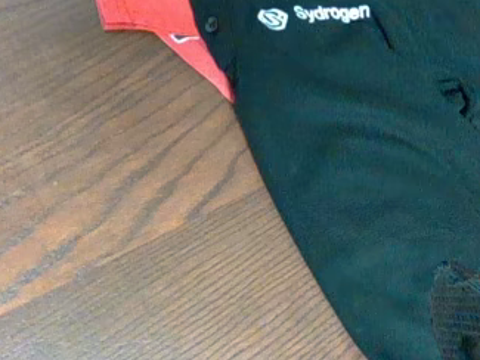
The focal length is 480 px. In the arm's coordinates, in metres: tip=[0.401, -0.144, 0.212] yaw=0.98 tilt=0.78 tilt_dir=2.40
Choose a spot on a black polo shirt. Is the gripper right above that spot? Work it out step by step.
Black polo shirt: pixel (380, 42)
Spot straight below the gripper: (140, 303)
Offset right in the picture ≈ 0.169 m
Offset up in the picture ≈ 0.183 m
Picture right, in the arm's axes = (cos(yaw), sin(yaw)) = (cos(0.98), sin(0.98)) = (0.557, 0.830)
Picture up, in the arm's axes = (-sin(yaw), cos(yaw)) = (-0.830, 0.557)
Move = offset right × picture right + offset up × picture up = 0.169 × (0.557, 0.830) + 0.183 × (-0.830, 0.557) = (-0.058, 0.242) m
New position = tip + move = (0.401, -0.144) + (-0.058, 0.242) = (0.343, 0.098) m
Distance to move = √((-0.058)² + 0.242²) = 0.249 m
Lined up (within 0.02 m)? 0.249 ≥ 0.02, so no
